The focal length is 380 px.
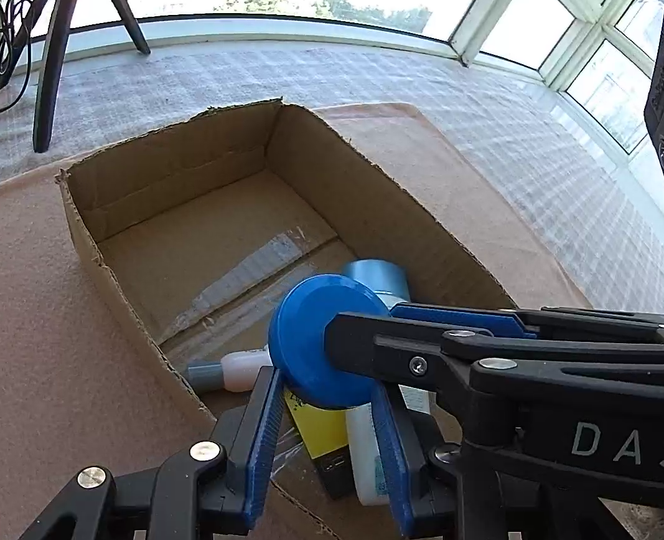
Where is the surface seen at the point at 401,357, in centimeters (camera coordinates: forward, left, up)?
(9.0, -1.7, -2.1)

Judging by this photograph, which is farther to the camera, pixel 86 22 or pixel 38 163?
pixel 86 22

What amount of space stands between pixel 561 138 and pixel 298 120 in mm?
778

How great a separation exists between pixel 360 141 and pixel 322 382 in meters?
0.31

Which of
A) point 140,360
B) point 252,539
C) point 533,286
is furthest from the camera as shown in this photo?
point 533,286

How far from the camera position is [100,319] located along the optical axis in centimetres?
18.2

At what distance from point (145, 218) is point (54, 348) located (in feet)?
0.33

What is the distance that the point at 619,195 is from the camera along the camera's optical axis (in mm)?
744

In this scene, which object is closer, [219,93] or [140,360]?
[140,360]

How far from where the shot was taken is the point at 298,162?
0.887 feet

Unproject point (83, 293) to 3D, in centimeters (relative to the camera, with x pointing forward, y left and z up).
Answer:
(18.5, 14.2, -1.3)

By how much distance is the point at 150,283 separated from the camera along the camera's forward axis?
7.91 inches

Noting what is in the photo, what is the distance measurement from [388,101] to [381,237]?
29.1 centimetres

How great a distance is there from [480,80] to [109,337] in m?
0.85

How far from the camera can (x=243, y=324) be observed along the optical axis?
209 millimetres

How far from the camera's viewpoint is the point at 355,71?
1.607ft

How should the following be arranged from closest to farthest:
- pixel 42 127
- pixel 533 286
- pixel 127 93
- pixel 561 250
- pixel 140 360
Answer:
pixel 140 360 → pixel 42 127 → pixel 127 93 → pixel 533 286 → pixel 561 250

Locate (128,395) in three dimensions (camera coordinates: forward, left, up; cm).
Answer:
(16.7, 10.3, -6.3)

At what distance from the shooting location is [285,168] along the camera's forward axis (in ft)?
0.92

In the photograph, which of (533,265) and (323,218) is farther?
(533,265)

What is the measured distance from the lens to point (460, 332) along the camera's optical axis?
0.09 meters

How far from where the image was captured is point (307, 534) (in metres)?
0.13

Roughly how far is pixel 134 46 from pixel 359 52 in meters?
0.35
